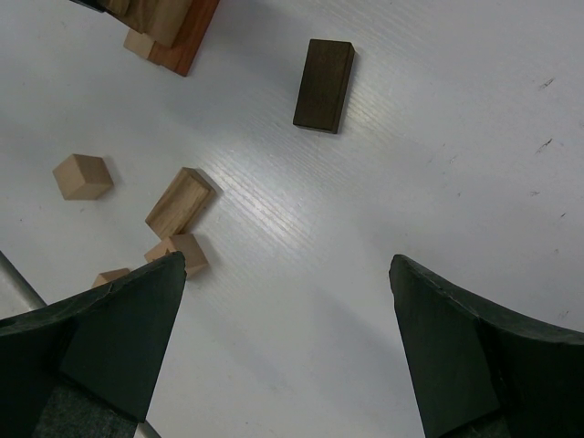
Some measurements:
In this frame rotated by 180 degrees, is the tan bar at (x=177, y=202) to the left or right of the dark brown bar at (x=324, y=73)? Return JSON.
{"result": "right"}

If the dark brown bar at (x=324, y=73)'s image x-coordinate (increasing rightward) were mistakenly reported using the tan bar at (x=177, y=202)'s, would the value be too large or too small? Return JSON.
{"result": "too small"}

